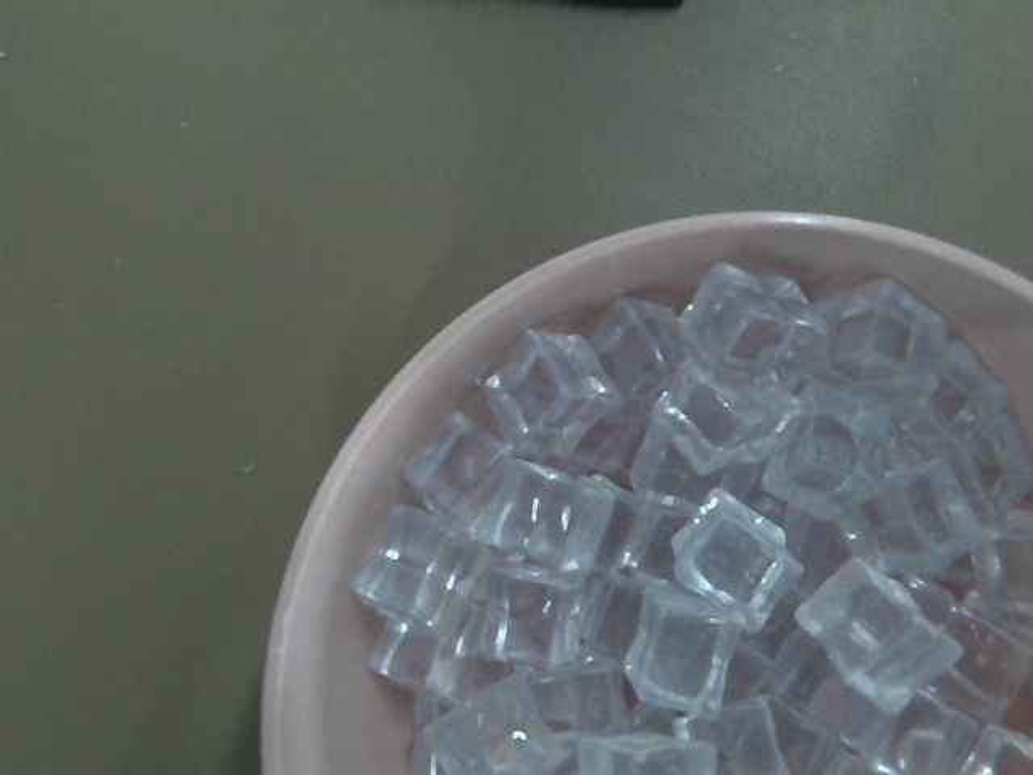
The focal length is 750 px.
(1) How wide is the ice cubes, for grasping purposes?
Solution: 0.03 m
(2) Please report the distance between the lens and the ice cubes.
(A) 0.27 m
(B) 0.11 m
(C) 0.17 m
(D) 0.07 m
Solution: (C) 0.17 m
